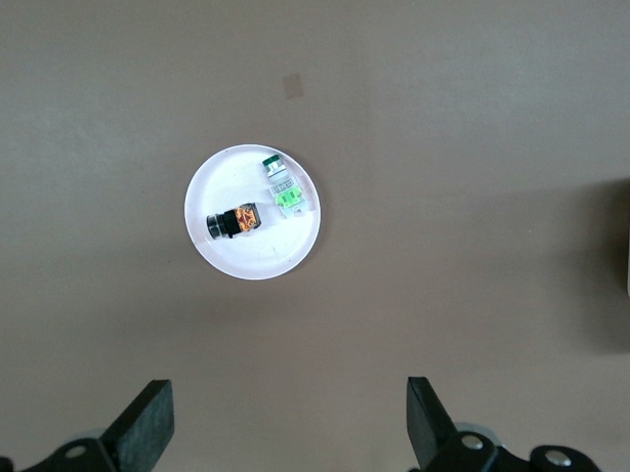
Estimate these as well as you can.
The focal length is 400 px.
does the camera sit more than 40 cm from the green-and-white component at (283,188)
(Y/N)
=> Y
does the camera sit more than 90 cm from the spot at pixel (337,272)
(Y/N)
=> N
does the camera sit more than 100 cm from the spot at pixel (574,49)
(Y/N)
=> N
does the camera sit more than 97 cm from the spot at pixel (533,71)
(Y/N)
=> N
